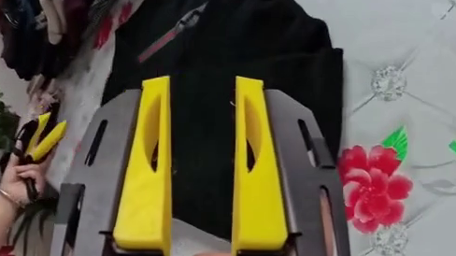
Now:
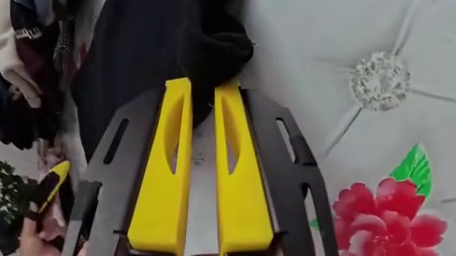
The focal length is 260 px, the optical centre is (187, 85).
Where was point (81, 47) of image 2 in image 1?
[126, 5]
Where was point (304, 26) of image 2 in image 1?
[349, 39]
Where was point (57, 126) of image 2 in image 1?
[61, 69]
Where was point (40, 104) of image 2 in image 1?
[59, 41]
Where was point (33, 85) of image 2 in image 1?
[61, 22]
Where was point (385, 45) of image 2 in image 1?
[396, 63]
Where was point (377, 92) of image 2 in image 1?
[384, 88]
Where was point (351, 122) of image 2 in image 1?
[363, 104]
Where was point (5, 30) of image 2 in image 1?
out of view
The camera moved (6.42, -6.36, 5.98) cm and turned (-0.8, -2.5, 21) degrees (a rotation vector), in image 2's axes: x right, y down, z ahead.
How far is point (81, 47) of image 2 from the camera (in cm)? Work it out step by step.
Same point in image 1: (126, 5)
Lens distortion: too large to triangulate
Depth ~ 62.6 cm
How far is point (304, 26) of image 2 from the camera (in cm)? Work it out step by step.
Same point in image 1: (349, 39)
Lens distortion: too large to triangulate
Depth ~ 15.0 cm
